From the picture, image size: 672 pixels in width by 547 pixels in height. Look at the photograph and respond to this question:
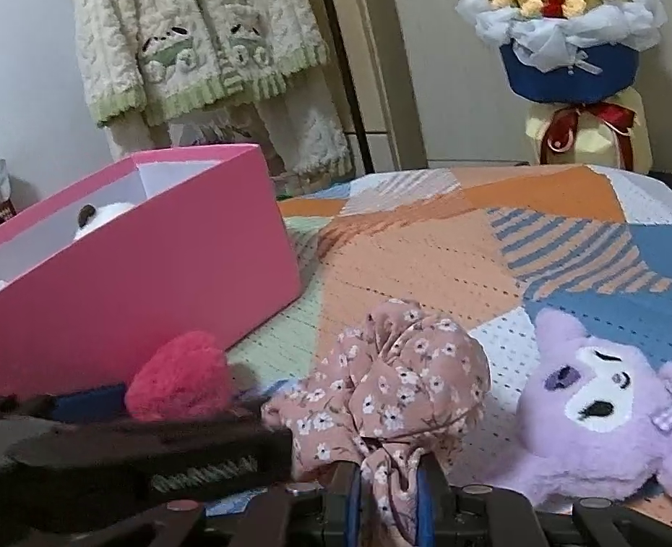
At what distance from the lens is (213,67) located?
1.085 meters

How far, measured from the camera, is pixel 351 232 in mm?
390

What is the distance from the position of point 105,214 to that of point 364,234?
0.603 ft

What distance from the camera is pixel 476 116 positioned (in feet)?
3.295

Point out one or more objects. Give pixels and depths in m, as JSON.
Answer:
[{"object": "floral scrunchie", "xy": [407, 378], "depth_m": 0.130}, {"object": "flower bouquet", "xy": [569, 24], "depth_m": 0.567}, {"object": "patchwork bedspread", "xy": [631, 241], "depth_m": 0.352}]

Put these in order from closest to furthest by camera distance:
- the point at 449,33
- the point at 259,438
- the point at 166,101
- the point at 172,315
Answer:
the point at 259,438
the point at 172,315
the point at 449,33
the point at 166,101

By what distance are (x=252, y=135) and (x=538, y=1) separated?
41.49 inches

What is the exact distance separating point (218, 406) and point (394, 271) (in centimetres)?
14.0

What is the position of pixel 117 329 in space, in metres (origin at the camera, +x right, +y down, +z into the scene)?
(-0.120, 0.028, 0.278)

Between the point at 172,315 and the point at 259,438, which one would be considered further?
the point at 172,315

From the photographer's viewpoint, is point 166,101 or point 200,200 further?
point 166,101

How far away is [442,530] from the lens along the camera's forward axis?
0.085m

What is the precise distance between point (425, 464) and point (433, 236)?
0.247m

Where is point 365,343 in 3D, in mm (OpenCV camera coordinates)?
(8, 20, 151)

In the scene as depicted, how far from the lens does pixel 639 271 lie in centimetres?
30.3

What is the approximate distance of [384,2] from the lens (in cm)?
119.3

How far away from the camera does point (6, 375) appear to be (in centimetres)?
23.3

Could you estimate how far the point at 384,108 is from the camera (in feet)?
4.176
